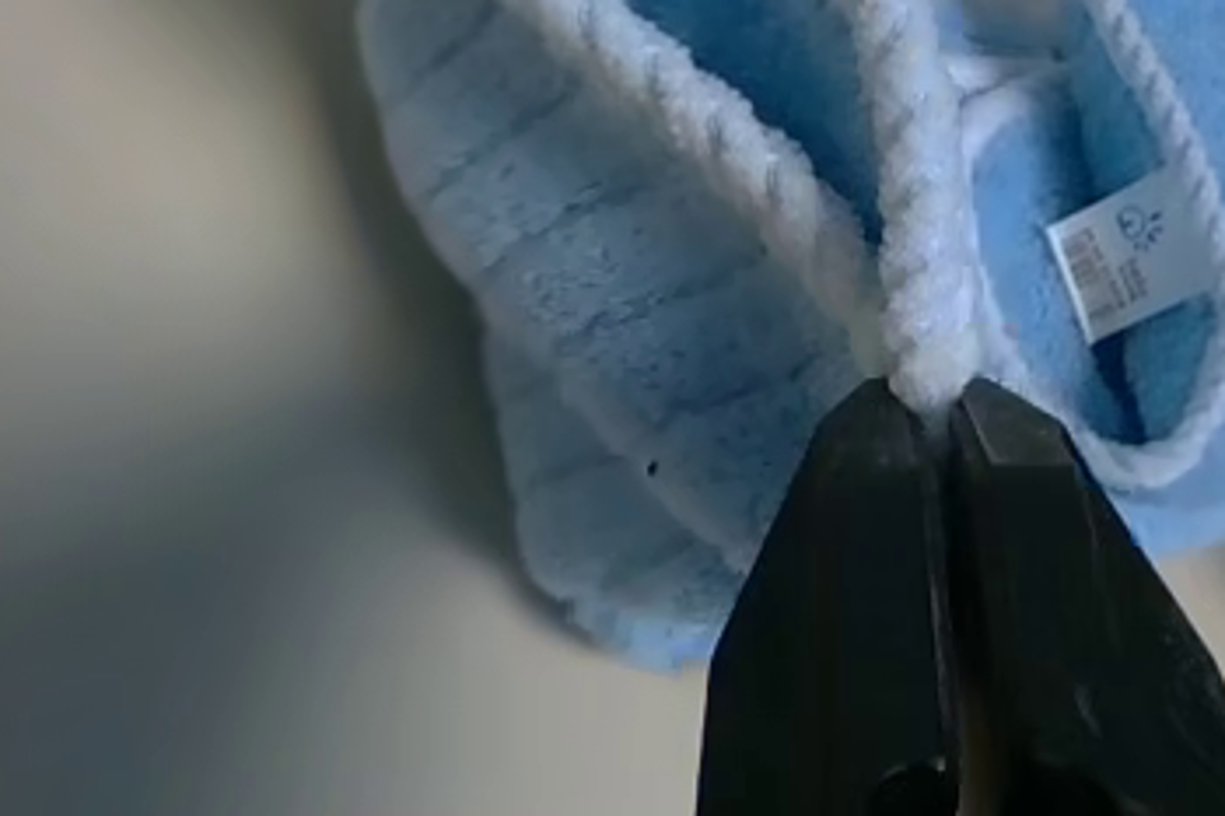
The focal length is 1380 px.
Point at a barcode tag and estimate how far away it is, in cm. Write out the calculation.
Position in the image: (1132, 257)
Edge pixels: (1066, 284), (1190, 228)
Size in pixels = √((1190 - 1066)² + (284 - 228)²) = 136 px
Physical size ≈ 2.3 cm
Depth = focal length × physical size / size in pixels = 1380 × 2.3 / 136 = 23.3 cm
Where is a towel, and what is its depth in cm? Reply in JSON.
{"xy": [736, 162], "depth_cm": 12.4}
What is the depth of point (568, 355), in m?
0.145
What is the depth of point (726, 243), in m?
0.136
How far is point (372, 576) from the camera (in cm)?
18.8
